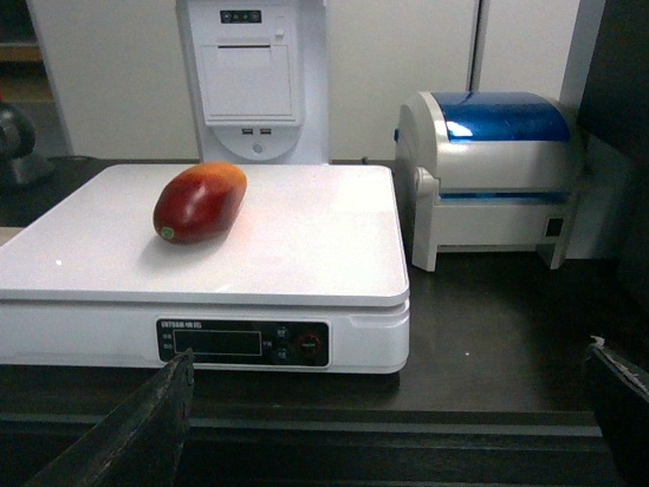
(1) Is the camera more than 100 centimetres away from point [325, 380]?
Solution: no
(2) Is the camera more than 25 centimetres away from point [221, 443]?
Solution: yes
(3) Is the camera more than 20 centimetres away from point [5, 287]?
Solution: yes
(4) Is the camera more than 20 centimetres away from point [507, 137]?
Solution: yes
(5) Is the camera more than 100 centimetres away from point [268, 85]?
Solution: no
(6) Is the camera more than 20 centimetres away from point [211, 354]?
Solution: yes
